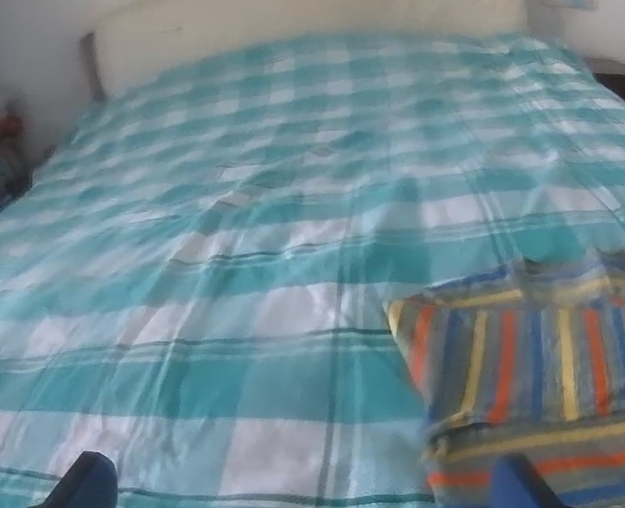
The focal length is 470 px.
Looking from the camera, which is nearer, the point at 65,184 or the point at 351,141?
the point at 351,141

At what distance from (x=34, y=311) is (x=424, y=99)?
40.30 inches

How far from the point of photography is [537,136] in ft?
2.636

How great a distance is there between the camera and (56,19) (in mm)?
1743

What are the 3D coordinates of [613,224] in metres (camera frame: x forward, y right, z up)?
(0.490, 0.365, 0.049)

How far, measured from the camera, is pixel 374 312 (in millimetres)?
449

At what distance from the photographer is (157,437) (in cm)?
36.2

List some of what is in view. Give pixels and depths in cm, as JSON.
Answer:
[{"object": "cream headboard", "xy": [307, 1], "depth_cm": 152.0}, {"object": "teal checked bed cover", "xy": [230, 277], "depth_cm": 56.4}]

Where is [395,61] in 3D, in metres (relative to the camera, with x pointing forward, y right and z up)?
(1.383, 0.259, 0.610)

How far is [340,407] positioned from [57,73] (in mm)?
2160

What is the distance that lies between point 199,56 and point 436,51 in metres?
0.840

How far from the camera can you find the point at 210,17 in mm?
1573

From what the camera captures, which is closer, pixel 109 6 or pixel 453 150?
pixel 453 150

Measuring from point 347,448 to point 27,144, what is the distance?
2.358m

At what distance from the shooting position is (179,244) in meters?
0.671

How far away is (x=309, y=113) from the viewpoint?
125.9 centimetres

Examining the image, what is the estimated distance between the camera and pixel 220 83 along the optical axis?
58.99 inches

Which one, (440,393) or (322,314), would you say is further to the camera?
(322,314)
